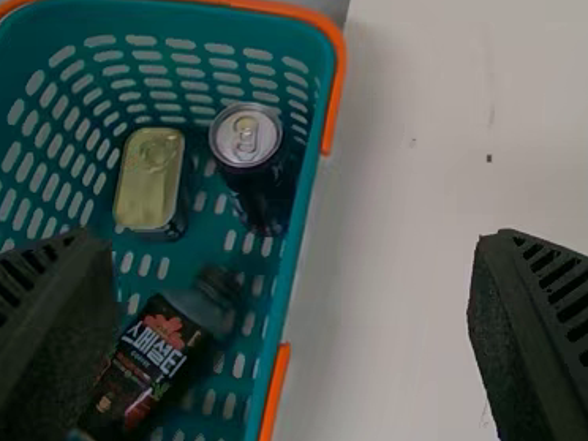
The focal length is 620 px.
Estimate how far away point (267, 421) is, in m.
0.329
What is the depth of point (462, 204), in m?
0.446
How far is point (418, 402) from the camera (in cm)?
39.4
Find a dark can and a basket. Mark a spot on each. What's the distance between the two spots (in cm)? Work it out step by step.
Dark can: at (258, 162), depth ≈ 44.6 cm
Basket: at (71, 67), depth ≈ 52.1 cm
Gap across the image ≈ 18.8 cm
Depth gap = 52.1 - 44.6 = 7.5 cm
Total distance = √(gap across the image² + depth gap²) = √(18.8² + 7.5²) = 20.2 cm
